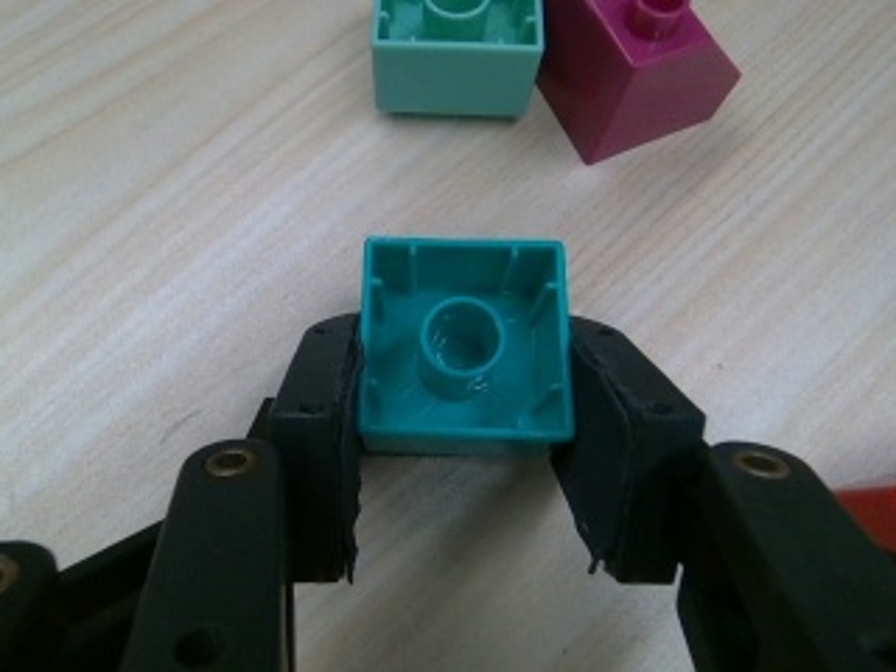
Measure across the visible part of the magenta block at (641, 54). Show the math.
True size ≈ 3.5 cm
Opposite edges: (544, 92), (706, 30)
Size in the image = √((706 - 544)² + (92 - 30)²) = 173 px
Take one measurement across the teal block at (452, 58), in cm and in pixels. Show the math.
True size ≈ 3.1 cm
Opposite edges: (373, 58), (539, 58)
Size in the image = 539 - 373 = 166 px
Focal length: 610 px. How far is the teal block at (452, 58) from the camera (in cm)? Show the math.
Distance from the camera = focal length · true size / size in the image = 610 · 3.1 / 166 = 11.4 cm
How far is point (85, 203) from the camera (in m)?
0.128
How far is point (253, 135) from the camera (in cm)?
13.3
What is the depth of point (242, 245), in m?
0.124
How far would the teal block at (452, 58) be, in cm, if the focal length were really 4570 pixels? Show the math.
Distance from the camera = focal length · true size / size in the image = 4570 · 3.1 / 166 = 85.3 cm
